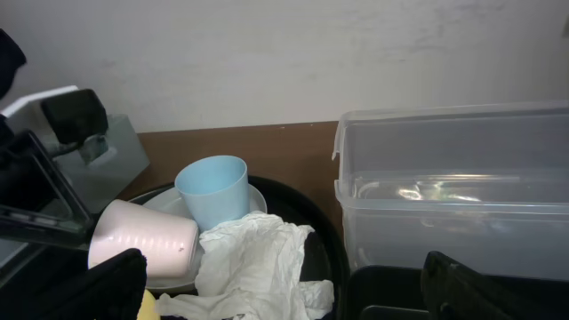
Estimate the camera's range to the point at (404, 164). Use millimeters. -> 390 mm
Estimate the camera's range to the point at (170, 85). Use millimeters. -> 641 mm
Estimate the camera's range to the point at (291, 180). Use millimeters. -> 444 mm
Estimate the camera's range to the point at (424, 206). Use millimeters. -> 204 mm
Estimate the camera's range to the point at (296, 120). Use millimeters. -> 630 mm
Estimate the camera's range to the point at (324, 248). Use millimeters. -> 314 mm
